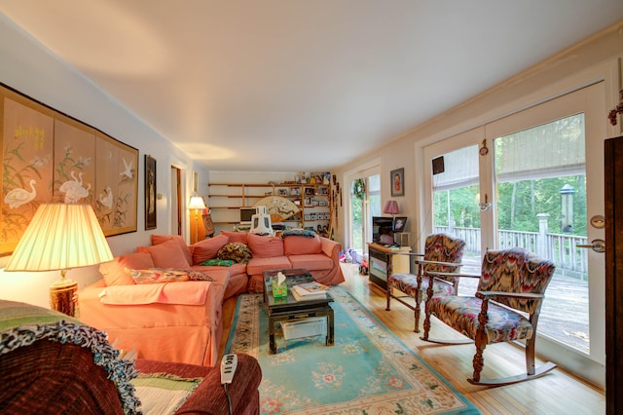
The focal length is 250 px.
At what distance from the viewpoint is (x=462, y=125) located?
260 cm

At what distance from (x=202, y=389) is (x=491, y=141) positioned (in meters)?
2.86

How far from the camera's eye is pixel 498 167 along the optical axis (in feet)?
7.66

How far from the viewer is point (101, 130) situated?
216 centimetres

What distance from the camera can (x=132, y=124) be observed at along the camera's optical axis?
2.69 metres

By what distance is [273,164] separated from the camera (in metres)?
5.68

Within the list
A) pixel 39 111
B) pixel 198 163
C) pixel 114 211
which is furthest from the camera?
pixel 198 163

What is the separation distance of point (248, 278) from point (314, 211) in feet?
12.7

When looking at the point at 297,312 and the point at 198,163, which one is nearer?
the point at 297,312

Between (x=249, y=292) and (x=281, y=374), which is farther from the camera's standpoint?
(x=249, y=292)

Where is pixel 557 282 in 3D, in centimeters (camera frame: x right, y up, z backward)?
(190, -58, -193)

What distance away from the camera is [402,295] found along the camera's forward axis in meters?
3.23

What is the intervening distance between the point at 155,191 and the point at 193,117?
111 centimetres

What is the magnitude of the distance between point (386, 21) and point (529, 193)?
181 centimetres

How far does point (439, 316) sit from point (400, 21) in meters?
2.04

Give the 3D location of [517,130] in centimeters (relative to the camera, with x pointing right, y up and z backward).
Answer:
(175, 66, -213)

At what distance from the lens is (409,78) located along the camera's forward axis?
2.02m

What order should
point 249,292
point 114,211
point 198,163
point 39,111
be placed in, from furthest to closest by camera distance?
point 198,163 → point 249,292 → point 114,211 → point 39,111

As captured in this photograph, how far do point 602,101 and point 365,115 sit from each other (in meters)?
1.78

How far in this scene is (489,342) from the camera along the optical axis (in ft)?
5.25

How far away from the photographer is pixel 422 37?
154cm

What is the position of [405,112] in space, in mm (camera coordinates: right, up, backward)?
(1038, 1049, -2766)
